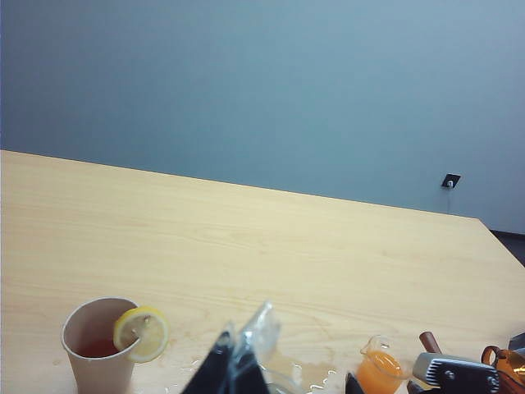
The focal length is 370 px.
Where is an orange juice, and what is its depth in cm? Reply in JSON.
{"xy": [380, 373], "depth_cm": 45.1}
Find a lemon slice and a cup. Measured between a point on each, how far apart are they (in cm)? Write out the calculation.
Lemon slice: at (144, 323), depth ≈ 36.9 cm
Cup: at (102, 368), depth ≈ 34.9 cm
Difference in the image plane ≈ 4.8 cm
Depth difference = 36.9 - 34.9 = 2.0 cm
Total distance = sqrt(difference in the image plane^2 + depth difference^2) = sqrt(4.8^2 + 2.0^2) = 5.2 cm
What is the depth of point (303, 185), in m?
2.070
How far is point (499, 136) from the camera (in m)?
2.054
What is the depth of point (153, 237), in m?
0.631
